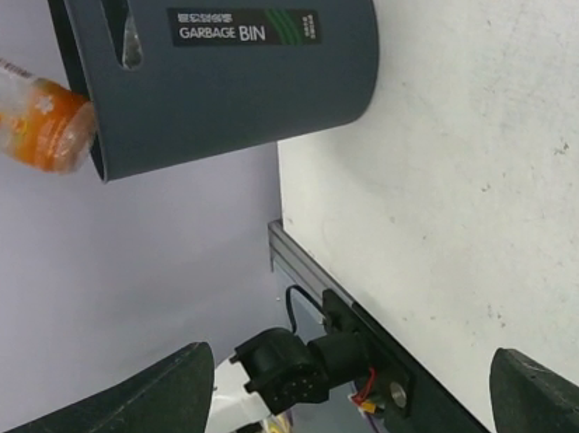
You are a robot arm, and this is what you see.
With x growing to the right, is centre_x minus the orange bottle seen at (13, 111)'s x greater than zero?
A. no
B. yes

B

Suppose the lens faces south horizontally: is the orange bottle seen at (13, 111) more to the east or west of the image centre?
A. east
B. west

A

